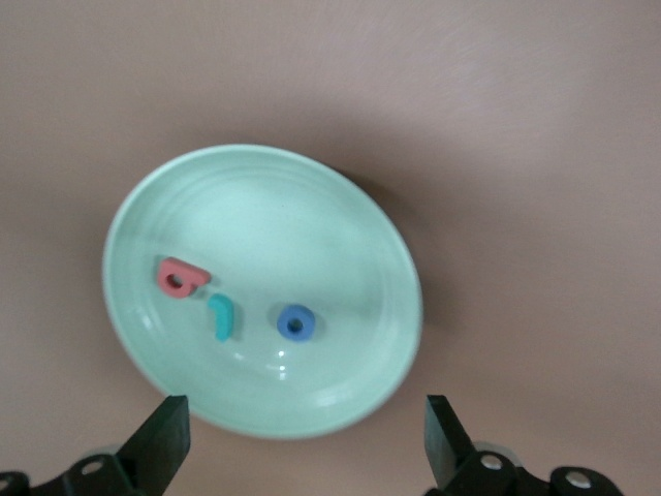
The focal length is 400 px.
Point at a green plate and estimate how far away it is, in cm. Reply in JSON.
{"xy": [341, 207], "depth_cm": 23.7}
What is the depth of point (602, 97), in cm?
20.7
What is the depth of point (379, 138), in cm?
22.8
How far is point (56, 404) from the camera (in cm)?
33.3
